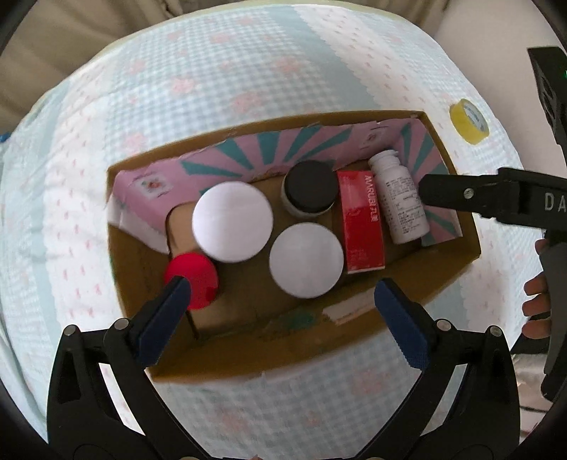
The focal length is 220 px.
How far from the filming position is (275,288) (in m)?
0.22

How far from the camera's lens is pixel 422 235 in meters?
0.22

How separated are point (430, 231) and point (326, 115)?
0.19 metres

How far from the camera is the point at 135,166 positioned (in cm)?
14.7

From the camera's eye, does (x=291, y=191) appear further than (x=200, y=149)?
Yes

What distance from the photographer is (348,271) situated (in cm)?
20.1

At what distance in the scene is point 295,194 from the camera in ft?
0.68

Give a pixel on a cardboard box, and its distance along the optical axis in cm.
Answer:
[457, 272], 15.1 cm

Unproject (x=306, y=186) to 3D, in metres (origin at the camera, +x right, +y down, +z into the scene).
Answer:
(0.021, -0.030, 0.209)

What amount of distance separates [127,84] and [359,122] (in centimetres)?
40.2

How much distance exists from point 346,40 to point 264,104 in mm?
276

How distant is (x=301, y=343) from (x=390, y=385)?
0.19m

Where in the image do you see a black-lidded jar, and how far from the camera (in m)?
[310, 188], 0.209 m

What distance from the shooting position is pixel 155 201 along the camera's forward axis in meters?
0.20

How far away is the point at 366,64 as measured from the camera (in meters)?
0.32

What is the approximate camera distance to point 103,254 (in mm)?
209

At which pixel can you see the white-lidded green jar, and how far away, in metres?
(307, 260), 0.195 metres

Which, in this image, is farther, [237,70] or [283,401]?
[237,70]

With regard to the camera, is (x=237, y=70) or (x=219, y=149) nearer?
(x=219, y=149)

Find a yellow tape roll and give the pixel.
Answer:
(470, 120)

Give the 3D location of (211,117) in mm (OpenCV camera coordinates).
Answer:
(-100, -137, 264)

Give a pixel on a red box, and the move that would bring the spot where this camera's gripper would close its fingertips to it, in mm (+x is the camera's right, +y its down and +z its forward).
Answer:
(363, 221), offset (79, -31, 79)

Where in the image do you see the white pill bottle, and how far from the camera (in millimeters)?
(402,202), 221 millimeters
